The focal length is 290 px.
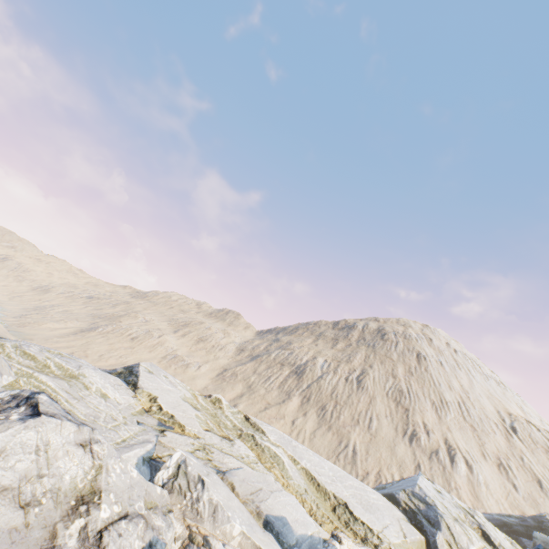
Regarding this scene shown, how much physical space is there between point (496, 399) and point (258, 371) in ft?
188

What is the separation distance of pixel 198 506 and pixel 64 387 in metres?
8.87

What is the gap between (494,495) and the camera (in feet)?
134

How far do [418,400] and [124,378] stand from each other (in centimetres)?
5941

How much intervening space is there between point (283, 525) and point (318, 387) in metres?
53.1

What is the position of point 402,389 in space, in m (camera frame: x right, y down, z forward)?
(27.20, 24.56, 61.03)

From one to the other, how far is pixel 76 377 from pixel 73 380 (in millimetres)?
265

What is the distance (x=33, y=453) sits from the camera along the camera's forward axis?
6.88 metres

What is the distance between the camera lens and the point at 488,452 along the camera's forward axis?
49.6m

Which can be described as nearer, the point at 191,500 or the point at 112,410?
the point at 191,500

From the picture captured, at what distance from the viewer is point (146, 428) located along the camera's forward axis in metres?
14.0

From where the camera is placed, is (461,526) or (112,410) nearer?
(112,410)

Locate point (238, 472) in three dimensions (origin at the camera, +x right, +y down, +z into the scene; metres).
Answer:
(-1.54, 8.68, 12.68)

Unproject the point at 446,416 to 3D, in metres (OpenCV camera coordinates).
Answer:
(33.52, 27.90, 55.97)

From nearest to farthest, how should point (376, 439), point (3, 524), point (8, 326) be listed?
point (3, 524)
point (376, 439)
point (8, 326)

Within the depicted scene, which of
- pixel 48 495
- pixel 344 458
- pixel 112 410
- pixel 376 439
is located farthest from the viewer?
pixel 376 439

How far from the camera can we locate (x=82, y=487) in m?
7.28

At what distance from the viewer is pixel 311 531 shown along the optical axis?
453 inches

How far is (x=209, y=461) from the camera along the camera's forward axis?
46.5ft

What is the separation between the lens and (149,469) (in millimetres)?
11964

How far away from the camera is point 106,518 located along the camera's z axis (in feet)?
23.0

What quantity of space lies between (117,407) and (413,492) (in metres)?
21.9

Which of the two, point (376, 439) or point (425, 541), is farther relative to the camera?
point (376, 439)
